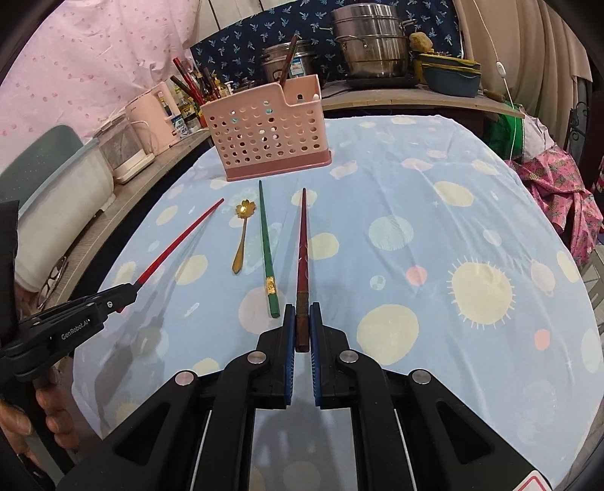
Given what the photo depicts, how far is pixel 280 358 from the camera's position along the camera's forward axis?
0.078 m

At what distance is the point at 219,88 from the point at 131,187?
0.797 m

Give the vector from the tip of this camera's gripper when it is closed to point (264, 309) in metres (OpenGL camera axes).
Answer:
(-0.035, -0.012, -0.071)

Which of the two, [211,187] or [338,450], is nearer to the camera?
[338,450]

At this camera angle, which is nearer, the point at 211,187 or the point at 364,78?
the point at 211,187

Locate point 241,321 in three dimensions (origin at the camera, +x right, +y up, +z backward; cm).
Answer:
(-5.5, -5.9, -19.7)

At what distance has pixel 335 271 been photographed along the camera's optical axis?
210 millimetres

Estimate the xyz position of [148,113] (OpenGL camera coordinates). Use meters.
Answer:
(-0.530, 0.482, -0.560)

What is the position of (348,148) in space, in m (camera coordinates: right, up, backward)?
(0.078, 0.185, -0.376)

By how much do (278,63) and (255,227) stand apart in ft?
2.864

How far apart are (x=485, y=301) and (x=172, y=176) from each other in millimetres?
672

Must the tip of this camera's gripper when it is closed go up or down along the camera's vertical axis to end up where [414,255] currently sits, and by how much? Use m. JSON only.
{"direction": "up", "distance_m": 0.035}

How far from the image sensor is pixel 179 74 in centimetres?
88.3

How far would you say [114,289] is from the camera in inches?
6.13

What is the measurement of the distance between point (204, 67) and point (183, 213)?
126.5cm

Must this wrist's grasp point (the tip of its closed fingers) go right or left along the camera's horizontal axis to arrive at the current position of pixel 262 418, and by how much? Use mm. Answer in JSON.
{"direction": "left", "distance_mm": 30}

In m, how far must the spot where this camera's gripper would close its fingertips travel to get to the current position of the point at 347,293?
0.072

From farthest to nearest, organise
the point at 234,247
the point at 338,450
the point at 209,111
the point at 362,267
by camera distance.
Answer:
the point at 209,111
the point at 234,247
the point at 362,267
the point at 338,450

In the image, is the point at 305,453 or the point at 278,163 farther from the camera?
the point at 278,163

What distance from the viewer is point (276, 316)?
191 millimetres

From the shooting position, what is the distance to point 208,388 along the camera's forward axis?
65mm

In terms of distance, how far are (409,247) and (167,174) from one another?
578 millimetres

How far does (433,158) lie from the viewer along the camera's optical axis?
308 mm

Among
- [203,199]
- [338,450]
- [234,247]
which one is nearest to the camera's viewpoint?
[338,450]

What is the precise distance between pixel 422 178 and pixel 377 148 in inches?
4.74

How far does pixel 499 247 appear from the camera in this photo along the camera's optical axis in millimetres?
175

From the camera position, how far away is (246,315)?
200mm
